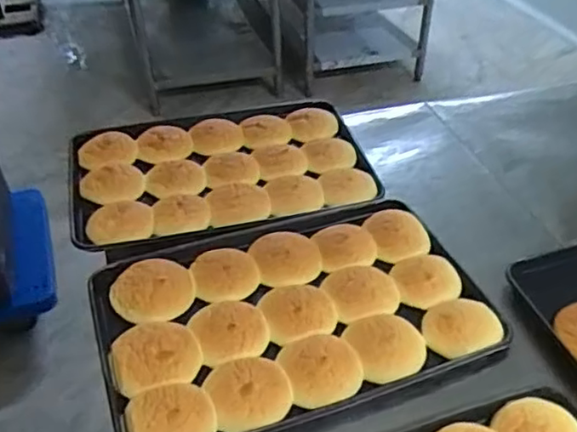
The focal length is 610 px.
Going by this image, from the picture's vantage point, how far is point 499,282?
3.287 feet

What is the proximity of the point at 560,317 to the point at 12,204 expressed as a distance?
1.610 meters

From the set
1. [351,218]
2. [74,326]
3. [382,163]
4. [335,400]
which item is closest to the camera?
[335,400]

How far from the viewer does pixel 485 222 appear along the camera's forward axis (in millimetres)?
1109

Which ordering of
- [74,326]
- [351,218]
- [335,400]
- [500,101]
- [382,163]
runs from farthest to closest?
[74,326] > [500,101] > [382,163] > [351,218] > [335,400]

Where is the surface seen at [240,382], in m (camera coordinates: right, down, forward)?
(-0.065, 0.230, 0.836)

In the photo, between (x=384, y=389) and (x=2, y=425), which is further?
(x=2, y=425)

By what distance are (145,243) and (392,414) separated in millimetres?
510

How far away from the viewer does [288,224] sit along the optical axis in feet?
3.634

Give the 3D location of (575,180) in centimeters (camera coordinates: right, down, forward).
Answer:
(58.4, -7.2, 120.7)

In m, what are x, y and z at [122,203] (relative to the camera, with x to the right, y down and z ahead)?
(-0.299, -0.021, 1.127)

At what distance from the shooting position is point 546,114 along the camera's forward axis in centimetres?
142.2

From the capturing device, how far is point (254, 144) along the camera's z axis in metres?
1.302

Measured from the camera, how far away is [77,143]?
125.2cm

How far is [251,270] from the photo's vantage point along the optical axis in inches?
39.86

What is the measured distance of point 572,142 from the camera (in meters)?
1.326

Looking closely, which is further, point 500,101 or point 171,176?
point 500,101

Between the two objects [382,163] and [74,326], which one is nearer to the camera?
[382,163]

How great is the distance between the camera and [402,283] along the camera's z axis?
1007mm

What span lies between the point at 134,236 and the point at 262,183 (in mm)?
268

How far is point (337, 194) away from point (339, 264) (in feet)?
0.669

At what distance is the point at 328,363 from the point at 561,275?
0.438 meters

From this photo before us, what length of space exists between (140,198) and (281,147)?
0.996 feet
